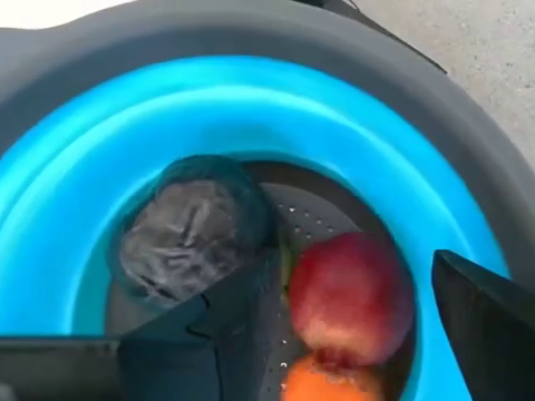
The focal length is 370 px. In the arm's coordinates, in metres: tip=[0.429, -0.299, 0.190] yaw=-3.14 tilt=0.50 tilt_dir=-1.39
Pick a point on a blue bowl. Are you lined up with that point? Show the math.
Blue bowl: pixel (67, 212)
Going straight down, the gripper lands at: (359, 264)
Offset right in the picture: about -0.105 m
Offset up in the picture: about 0.018 m
Picture right, in the arm's axes = (cos(yaw), sin(yaw)) = (cos(-3.14), sin(-3.14)) = (-1.000, -0.002)
Picture up, in the arm's axes = (-sin(yaw), cos(yaw)) = (0.002, -1.000)
Move = offset right * picture right + offset up * picture up = -0.105 * (-1.000, -0.002) + 0.018 * (0.002, -1.000) = (0.105, -0.018) m
Target = tip + move = (0.429, -0.299) + (0.105, -0.018) = (0.534, -0.317) m
Distance to move = sqrt(0.105^2 + (-0.018)^2) = 0.107 m
Lined up (within 0.02 m)? 0.107 >= 0.02, so no
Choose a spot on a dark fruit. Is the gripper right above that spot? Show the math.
Dark fruit: pixel (190, 241)
Going straight down, the gripper lands at: (359, 264)
Offset right in the picture: about -0.054 m
Offset up in the picture: about 0.007 m
Picture right, in the arm's axes = (cos(yaw), sin(yaw)) = (cos(-3.14), sin(-3.14)) = (-1.000, -0.002)
Picture up, in the arm's axes = (-sin(yaw), cos(yaw)) = (0.002, -1.000)
Move = offset right * picture right + offset up * picture up = -0.054 * (-1.000, -0.002) + 0.007 * (0.002, -1.000) = (0.054, -0.007) m
Target = tip + move = (0.429, -0.299) + (0.054, -0.007) = (0.483, -0.306) m
Distance to move = sqrt(0.054^2 + (-0.007)^2) = 0.054 m
Lined up (within 0.02 m)? 0.054 >= 0.02, so no
